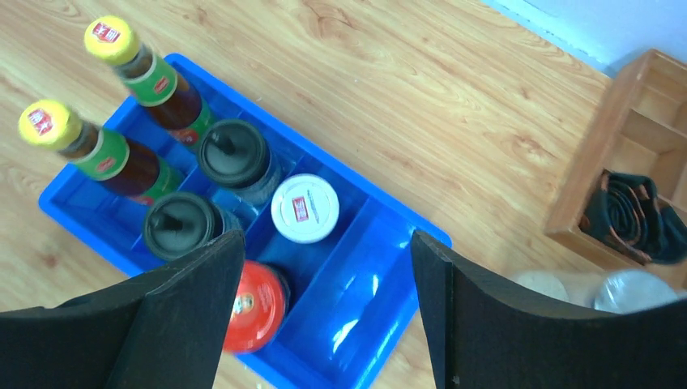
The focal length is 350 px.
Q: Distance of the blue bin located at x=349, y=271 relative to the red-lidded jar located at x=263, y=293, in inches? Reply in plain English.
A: Going straight from the red-lidded jar located at x=263, y=293 to the blue bin located at x=349, y=271 covers 6.2 inches.
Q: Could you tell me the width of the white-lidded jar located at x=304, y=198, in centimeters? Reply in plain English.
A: Width-wise, the white-lidded jar located at x=304, y=198 comes in at 6.1 centimeters.
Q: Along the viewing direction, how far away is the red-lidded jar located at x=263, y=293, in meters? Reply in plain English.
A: The distance between the lens and the red-lidded jar located at x=263, y=293 is 0.258 meters.
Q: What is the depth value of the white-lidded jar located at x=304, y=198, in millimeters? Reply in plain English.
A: In camera coordinates, the white-lidded jar located at x=304, y=198 has a depth of 313 millimeters.
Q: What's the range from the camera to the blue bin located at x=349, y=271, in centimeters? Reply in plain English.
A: The blue bin located at x=349, y=271 has a depth from the camera of 40.0 centimeters.
